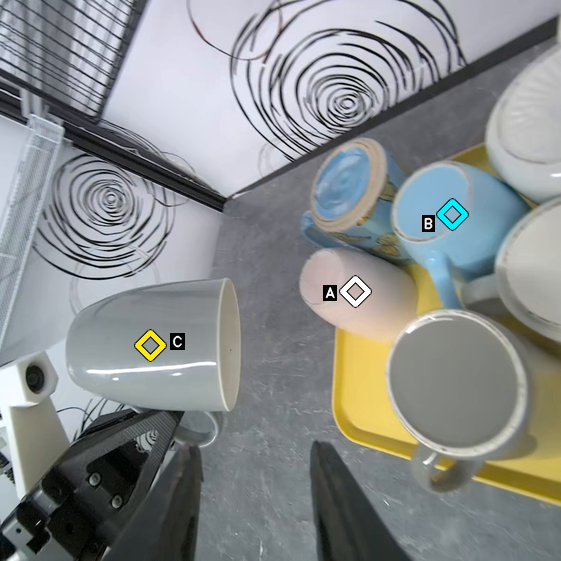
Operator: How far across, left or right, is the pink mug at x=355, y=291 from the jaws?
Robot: Best guess: 0.092 m to the right.
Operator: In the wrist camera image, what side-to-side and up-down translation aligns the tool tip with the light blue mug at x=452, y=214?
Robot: 0.133 m to the right and 0.030 m up, then it's aligned.
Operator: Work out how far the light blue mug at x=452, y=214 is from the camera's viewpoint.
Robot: Approximately 0.206 m.
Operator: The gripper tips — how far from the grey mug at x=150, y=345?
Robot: About 0.112 m straight-line.
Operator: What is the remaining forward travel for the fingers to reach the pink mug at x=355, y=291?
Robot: About 0.182 m along the axis.
